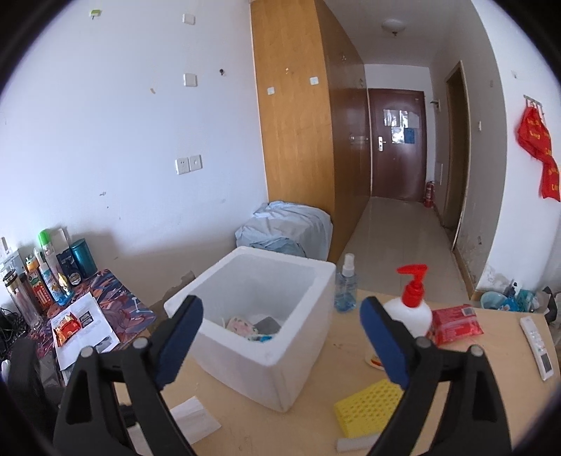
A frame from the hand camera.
Q1. how far apart the spot at (222,177) and the spot at (247,279)
I need it in metres. Answer in a sentence.
A1. A straight line from the spot at (222,177) to the spot at (247,279) would be 1.12 m long.

Q2. Say the depth of the spot at (311,68). I need it in metres. Answer in a sentence.
A2. The z-distance from the camera to the spot at (311,68) is 1.16 m.

Q3. what is distance of the spot at (436,232) to the camera
I need it in metres. Answer in a sentence.
A3. The distance from the camera to the spot at (436,232) is 2.21 m.

Q4. I'm trying to tell which is farther from the camera, the spot at (179,278) or the spot at (222,177). Answer in a sentence.
A4. Of the spot at (179,278) and the spot at (222,177), the more remote from the camera is the spot at (222,177).

Q5. So how far away from us is the spot at (247,279) in this picture in metres? Answer in a sentence.
A5. Along the camera's viewing axis, the spot at (247,279) is 0.36 m out.

Q6. What depth does the camera see the spot at (266,221) at in metres? Answer in a sentence.
A6. In camera coordinates, the spot at (266,221) has a depth of 1.55 m.

Q7. At what distance from the camera does the spot at (391,116) appear in metres? Answer in a sentence.
A7. From the viewpoint of this photo, the spot at (391,116) is 2.88 m away.

